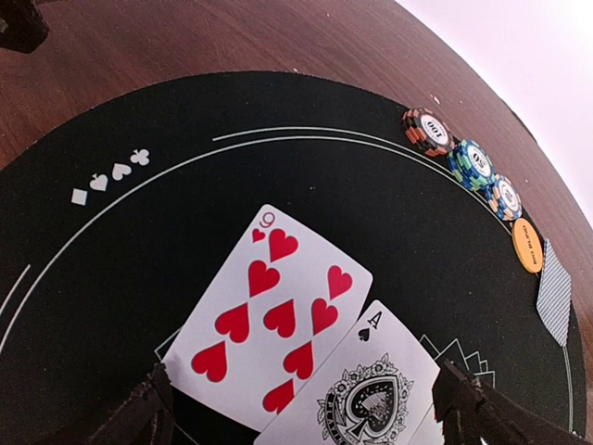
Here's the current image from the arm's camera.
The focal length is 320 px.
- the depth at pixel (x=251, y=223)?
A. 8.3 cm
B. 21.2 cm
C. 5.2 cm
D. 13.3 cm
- D.
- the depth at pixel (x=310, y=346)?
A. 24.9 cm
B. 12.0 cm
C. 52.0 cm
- B.
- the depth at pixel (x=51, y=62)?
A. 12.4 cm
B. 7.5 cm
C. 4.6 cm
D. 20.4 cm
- A.
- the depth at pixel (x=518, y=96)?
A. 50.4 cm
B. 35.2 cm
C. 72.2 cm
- B.
